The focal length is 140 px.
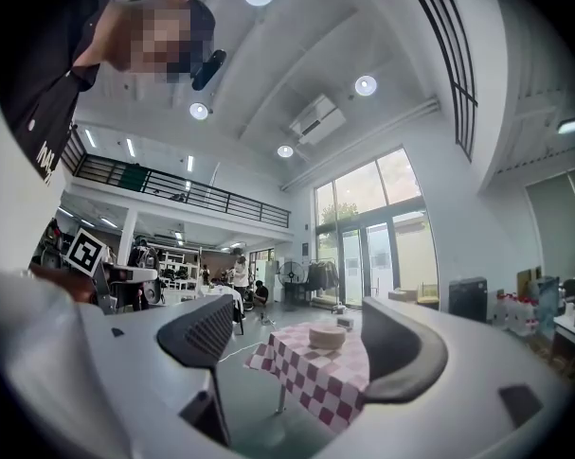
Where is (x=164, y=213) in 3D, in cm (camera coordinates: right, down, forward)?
(-334.0, -43.0, 322.3)

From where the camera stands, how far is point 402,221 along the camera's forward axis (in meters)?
2.881

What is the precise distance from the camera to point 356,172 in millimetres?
4171

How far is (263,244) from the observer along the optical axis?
7.235 meters

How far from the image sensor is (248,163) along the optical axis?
17.423 ft

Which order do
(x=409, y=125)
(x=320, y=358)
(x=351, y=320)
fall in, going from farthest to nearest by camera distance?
(x=409, y=125), (x=351, y=320), (x=320, y=358)

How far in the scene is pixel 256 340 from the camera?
195.8cm

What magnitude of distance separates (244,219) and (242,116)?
353.4 centimetres

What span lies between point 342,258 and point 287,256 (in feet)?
7.674

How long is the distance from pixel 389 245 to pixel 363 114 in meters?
4.005

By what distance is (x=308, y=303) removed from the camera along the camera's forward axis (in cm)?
436.7

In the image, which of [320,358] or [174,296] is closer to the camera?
[320,358]

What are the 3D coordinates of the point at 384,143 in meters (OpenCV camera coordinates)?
(2.739, -2.483, 3.225)

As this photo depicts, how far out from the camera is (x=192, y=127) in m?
4.045

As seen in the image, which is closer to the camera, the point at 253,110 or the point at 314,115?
the point at 314,115

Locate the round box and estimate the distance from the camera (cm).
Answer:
[327, 337], 63.7 cm

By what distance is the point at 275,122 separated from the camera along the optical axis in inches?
167.10

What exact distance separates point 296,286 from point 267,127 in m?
5.617
